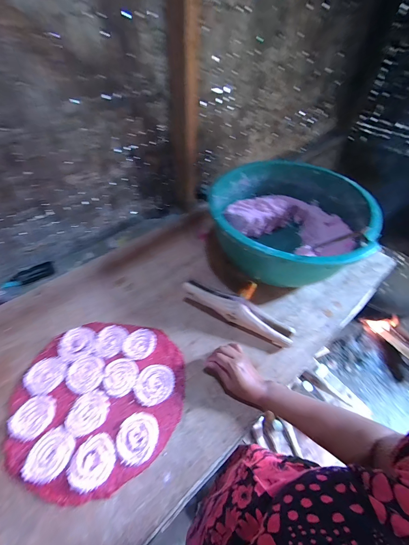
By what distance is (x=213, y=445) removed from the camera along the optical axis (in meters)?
0.447

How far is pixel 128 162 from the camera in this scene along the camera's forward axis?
32.73 inches

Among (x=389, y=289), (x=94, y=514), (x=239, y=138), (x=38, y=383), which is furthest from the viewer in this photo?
(x=389, y=289)

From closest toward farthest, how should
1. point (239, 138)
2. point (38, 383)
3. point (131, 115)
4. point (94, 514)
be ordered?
point (94, 514) < point (38, 383) < point (131, 115) < point (239, 138)

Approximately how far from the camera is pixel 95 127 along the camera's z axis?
0.696 metres

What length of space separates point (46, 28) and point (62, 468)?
0.886 m

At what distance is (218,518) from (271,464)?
12.7 cm

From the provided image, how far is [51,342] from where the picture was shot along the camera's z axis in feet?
1.876

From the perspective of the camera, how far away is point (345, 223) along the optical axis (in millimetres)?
725

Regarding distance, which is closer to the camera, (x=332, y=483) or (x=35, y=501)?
(x=332, y=483)

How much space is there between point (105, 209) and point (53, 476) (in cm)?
77.1

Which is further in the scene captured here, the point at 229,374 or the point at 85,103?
the point at 85,103

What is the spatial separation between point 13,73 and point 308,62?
1.222 m

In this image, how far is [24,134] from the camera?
1.976 ft

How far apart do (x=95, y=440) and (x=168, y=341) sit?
23.5 cm

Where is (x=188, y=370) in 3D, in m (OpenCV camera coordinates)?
(-0.037, 0.223, 0.537)

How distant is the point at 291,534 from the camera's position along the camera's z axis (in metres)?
0.234

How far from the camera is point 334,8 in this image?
96.7cm

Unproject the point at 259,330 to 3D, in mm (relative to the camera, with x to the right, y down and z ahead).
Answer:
(131, 139, 565)

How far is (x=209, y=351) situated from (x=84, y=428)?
290 millimetres

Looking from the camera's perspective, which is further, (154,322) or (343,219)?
(343,219)

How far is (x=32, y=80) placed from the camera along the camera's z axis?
1.792 ft

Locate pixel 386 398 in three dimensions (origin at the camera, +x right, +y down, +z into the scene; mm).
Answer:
(1045, 728, 1352)
